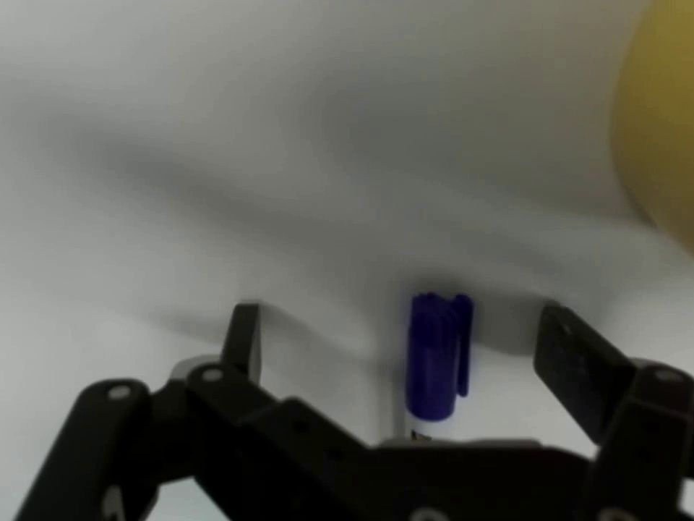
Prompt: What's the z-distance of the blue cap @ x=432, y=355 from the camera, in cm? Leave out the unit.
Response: 15.4

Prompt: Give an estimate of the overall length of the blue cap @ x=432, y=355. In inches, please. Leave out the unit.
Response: 1.5

